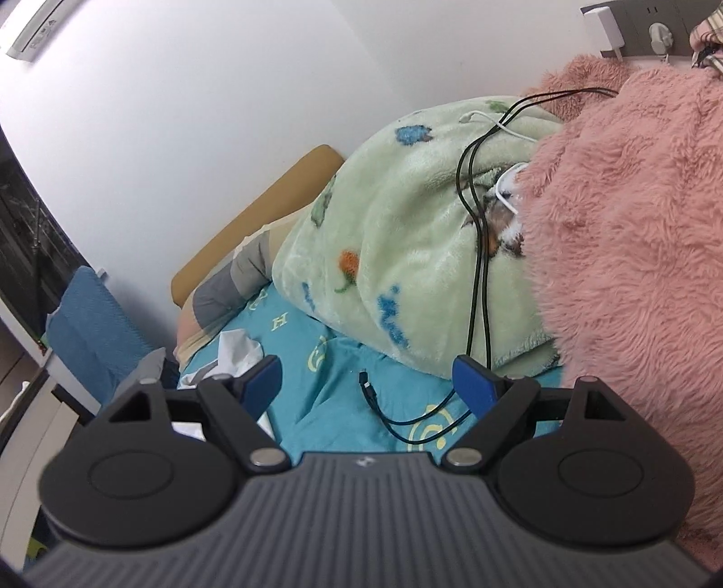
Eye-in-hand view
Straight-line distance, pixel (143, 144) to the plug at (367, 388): one hundred twenty-four centimetres.
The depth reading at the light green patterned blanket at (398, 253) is thirty-two centimetres.
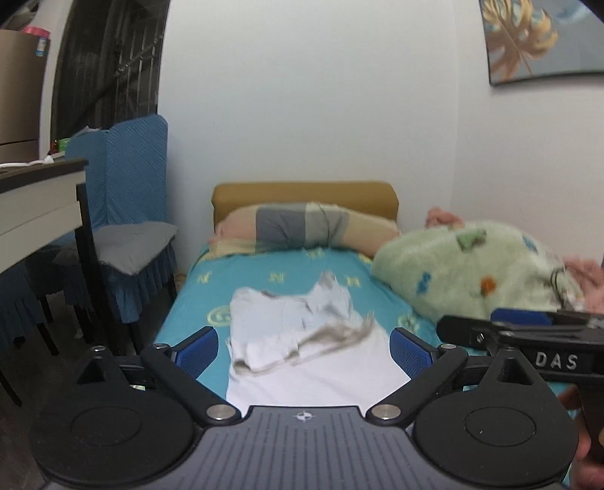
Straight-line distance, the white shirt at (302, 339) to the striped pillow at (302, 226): fifty-three centimetres.
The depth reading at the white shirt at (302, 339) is forty-three centimetres.
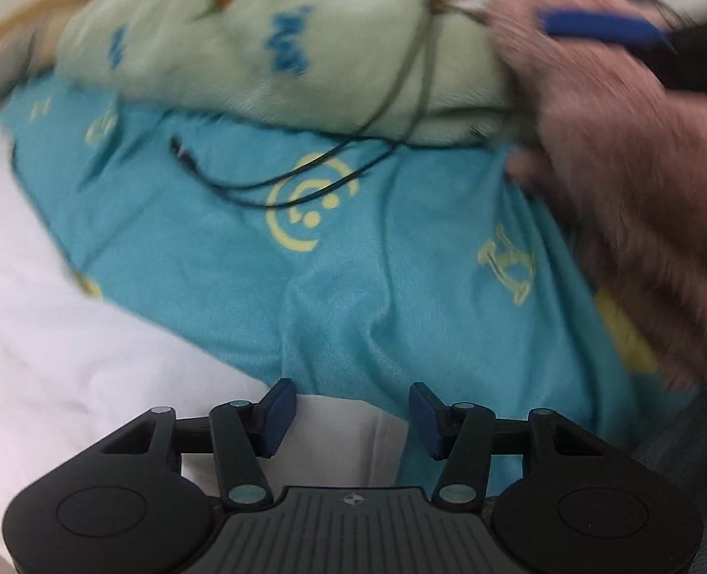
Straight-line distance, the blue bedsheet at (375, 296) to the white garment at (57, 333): seventeen centimetres.
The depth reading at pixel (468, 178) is twenty-three centimetres.
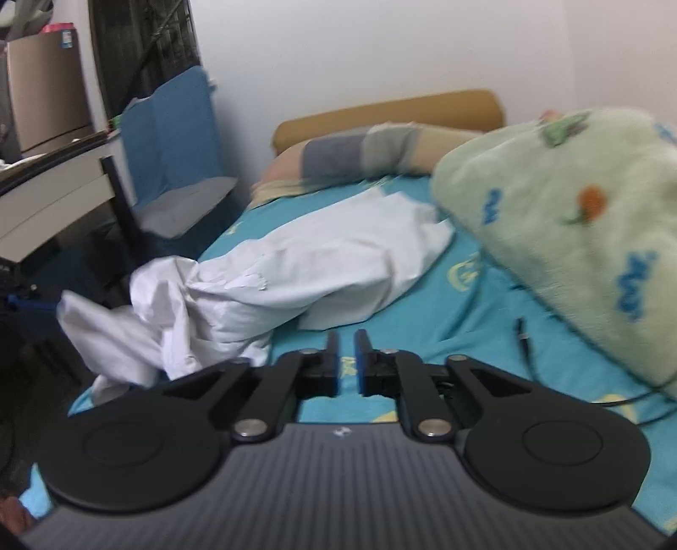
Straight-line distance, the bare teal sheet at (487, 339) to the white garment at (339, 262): eighteen centimetres.
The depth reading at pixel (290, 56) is ninety-eight centimetres.
